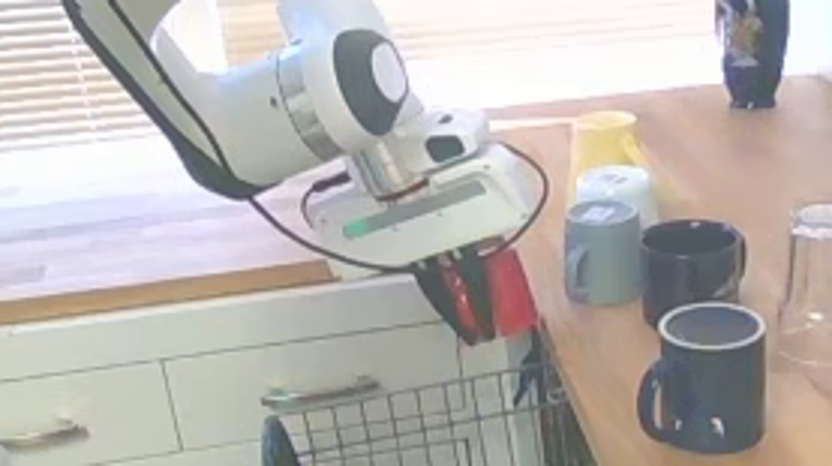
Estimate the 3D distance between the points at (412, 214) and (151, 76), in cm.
27.8
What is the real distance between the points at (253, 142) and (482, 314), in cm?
28.5
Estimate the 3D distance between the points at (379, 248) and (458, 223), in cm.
7.9
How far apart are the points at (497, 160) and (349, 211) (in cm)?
14.6
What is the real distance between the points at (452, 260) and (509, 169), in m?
0.103
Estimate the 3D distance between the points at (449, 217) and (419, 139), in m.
0.081
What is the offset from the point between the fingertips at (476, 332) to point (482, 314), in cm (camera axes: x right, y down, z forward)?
0.7, -1.7, -1.4
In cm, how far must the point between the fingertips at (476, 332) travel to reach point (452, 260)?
8.1
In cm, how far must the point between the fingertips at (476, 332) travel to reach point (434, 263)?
8.2
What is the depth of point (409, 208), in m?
1.050
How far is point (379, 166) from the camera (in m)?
1.005
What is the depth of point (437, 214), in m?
1.045
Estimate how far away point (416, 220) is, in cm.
105.1
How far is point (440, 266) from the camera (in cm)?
108.8
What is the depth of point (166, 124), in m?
0.882
